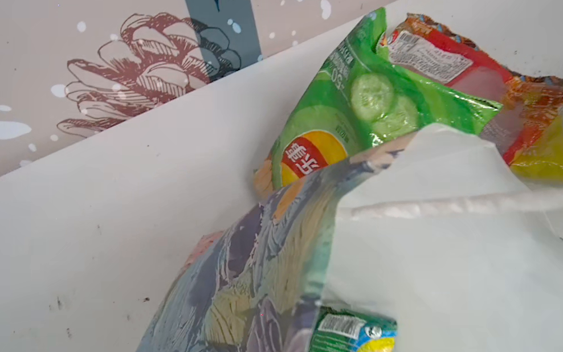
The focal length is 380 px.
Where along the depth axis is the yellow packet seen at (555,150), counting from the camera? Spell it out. four hundred thirteen millimetres
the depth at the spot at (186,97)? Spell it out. five hundred sixty-five millimetres
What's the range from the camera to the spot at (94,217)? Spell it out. four hundred fifty-seven millimetres
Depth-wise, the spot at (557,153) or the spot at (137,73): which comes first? the spot at (557,153)
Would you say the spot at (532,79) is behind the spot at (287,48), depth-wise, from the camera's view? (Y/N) N
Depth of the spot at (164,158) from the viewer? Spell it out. five hundred one millimetres
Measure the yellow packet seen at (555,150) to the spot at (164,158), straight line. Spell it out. four hundred forty-four millimetres
